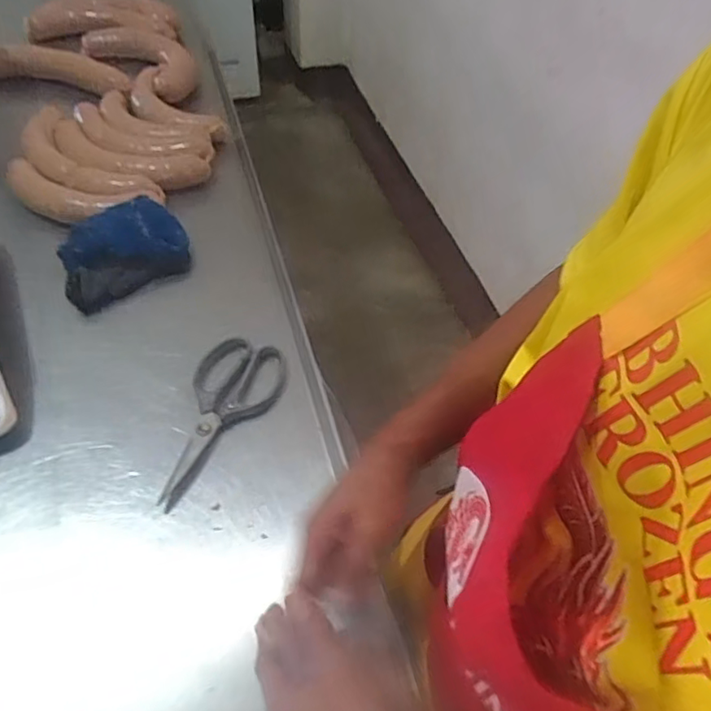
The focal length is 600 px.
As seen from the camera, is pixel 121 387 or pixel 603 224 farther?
pixel 121 387

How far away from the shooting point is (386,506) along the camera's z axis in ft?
1.43

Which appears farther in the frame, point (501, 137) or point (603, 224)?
point (501, 137)

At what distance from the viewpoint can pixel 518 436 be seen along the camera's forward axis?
1.116 ft

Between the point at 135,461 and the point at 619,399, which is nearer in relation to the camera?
the point at 619,399

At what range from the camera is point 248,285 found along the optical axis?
0.76 m

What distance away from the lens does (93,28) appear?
111.1cm

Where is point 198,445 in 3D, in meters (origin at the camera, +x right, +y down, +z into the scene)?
(-0.155, 0.089, 0.593)

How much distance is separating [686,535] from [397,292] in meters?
1.70

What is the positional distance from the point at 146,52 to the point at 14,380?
71.7 cm

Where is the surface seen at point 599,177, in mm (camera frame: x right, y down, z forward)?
(687, -500, 1689)

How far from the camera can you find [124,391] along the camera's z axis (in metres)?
0.64

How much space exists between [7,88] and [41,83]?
0.06 m

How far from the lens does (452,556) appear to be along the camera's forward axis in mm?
376

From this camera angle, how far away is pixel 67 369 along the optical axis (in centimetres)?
65.6

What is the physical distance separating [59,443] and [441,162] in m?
1.52

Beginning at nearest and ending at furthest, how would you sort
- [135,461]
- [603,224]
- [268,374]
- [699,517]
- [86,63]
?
[699,517] → [603,224] → [135,461] → [268,374] → [86,63]

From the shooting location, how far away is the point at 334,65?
2689 millimetres

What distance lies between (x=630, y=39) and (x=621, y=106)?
183mm

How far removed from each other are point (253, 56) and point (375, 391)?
1.44 meters

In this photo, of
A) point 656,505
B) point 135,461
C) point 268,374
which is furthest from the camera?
point 268,374

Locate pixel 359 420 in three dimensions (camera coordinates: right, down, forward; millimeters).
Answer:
(12, 219, 2034)

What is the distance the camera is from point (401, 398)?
6.745 ft
